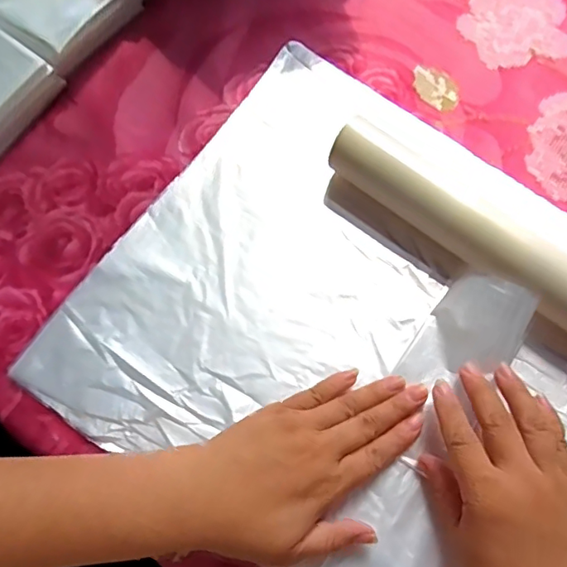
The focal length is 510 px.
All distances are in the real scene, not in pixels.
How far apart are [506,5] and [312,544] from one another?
0.415 m

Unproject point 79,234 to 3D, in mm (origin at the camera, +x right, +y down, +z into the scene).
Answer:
(-135, -28, 373)

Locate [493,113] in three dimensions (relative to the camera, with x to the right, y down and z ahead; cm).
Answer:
(15.6, -12.0, 38.3)

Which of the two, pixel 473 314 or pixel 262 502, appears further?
pixel 473 314

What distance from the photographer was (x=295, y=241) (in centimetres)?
35.8

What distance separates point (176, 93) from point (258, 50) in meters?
0.068

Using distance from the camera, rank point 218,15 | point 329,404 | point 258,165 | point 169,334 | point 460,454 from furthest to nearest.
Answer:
point 218,15
point 258,165
point 169,334
point 329,404
point 460,454

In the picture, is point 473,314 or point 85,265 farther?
point 85,265

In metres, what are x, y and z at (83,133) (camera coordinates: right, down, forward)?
(-0.137, -0.100, 0.401)

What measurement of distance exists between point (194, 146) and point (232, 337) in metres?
0.143

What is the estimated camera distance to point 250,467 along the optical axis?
26.5 centimetres

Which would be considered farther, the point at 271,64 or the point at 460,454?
the point at 271,64

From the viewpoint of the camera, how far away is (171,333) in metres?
0.340

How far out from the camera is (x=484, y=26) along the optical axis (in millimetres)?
408

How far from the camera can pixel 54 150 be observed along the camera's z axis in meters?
0.396

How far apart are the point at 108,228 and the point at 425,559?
0.297 metres

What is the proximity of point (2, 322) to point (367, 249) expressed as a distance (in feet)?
0.797

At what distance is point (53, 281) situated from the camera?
0.363 metres

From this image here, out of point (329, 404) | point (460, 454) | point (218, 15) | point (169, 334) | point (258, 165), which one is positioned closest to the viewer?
point (460, 454)

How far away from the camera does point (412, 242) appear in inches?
13.82

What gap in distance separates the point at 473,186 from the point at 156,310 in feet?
0.736

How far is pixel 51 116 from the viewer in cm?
40.8

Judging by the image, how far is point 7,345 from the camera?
349mm
